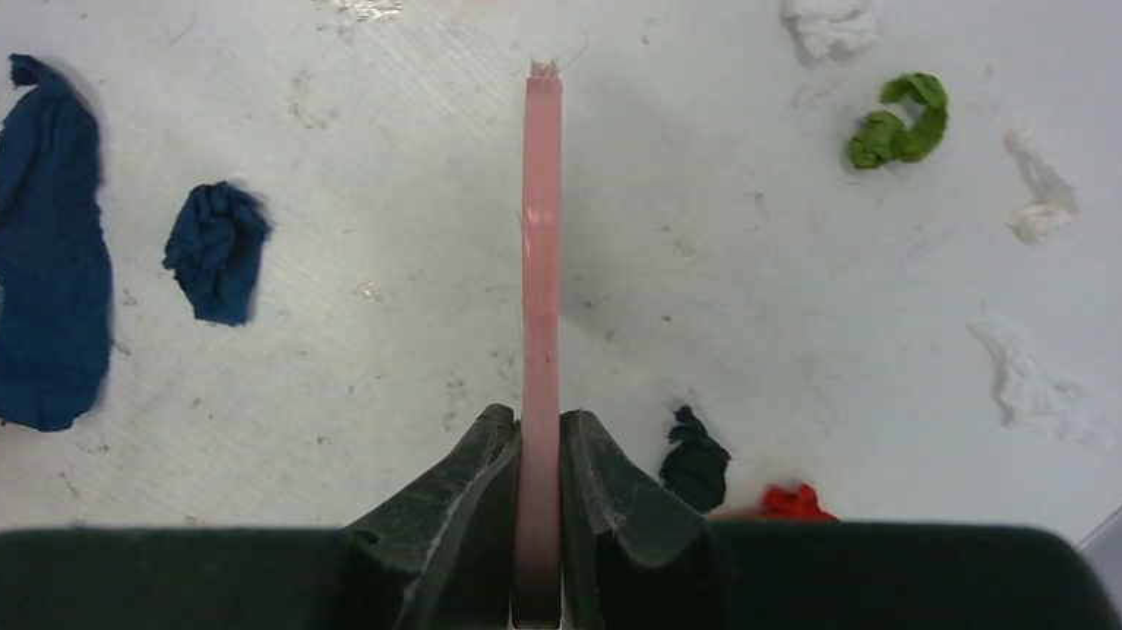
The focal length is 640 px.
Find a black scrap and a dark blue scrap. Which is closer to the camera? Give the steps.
Black scrap: at (695, 464), depth ~ 34.3 cm
Dark blue scrap: at (37, 376), depth ~ 28.8 cm
Comparison: 28.8 < 34.3
Closer to the camera: dark blue scrap
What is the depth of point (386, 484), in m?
0.33
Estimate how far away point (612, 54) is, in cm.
28.6
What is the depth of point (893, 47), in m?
0.30
